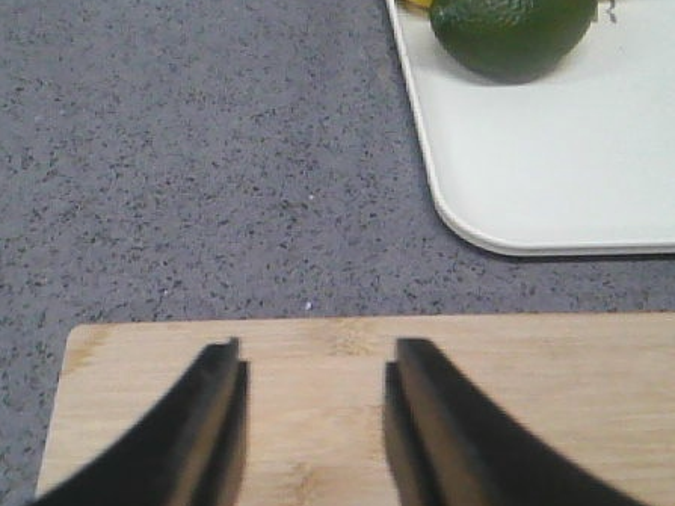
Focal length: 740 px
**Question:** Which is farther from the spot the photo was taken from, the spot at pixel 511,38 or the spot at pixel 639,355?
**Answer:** The spot at pixel 511,38.

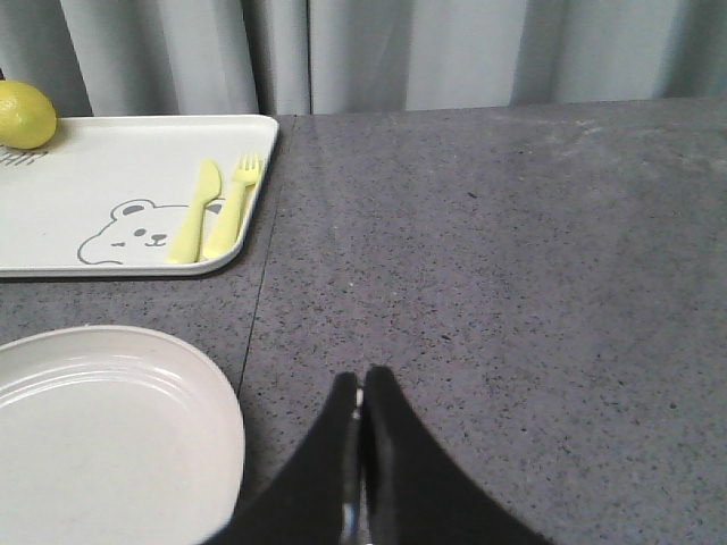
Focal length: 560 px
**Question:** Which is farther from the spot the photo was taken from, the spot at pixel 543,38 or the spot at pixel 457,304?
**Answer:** The spot at pixel 543,38.

